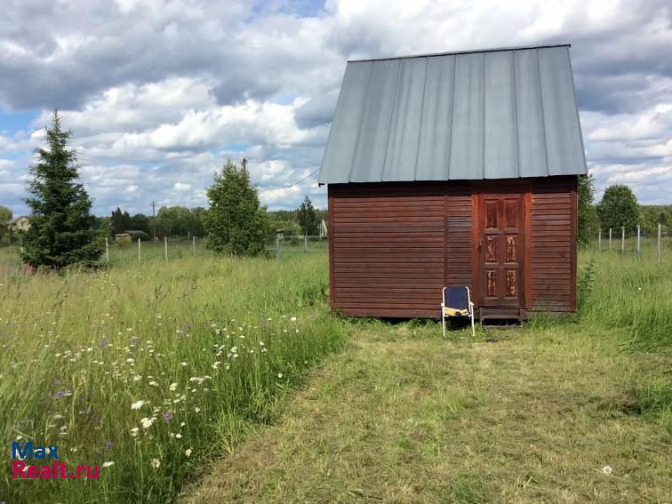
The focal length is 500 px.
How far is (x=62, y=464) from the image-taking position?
3.19 m

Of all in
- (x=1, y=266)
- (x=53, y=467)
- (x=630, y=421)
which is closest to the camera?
(x=53, y=467)

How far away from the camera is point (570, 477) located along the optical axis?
3650mm

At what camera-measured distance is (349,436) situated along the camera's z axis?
4431 mm

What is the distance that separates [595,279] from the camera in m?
10.7

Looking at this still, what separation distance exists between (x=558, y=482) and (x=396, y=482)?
1148 mm

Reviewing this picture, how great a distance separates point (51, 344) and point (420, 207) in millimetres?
6747

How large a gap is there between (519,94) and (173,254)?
677 inches

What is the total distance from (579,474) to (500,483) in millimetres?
627

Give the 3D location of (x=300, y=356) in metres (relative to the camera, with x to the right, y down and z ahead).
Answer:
(-0.45, 1.31, 6.30)

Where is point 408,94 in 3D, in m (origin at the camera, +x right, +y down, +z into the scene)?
(1.53, -3.32, 10.64)

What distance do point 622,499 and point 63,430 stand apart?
3.81 meters

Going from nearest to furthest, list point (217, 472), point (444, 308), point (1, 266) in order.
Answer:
point (217, 472)
point (444, 308)
point (1, 266)

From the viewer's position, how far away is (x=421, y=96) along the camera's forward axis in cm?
1052

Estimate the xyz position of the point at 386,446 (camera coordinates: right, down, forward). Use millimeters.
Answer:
(418, 1622, 4195)

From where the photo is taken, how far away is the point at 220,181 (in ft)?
73.4

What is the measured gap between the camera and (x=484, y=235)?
9.24m

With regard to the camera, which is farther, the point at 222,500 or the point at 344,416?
the point at 344,416

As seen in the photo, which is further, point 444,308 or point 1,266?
point 1,266

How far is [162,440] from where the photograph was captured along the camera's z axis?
381cm

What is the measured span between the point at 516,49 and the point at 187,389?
964 cm

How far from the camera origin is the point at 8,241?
155 ft

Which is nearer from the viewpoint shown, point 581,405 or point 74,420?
point 74,420
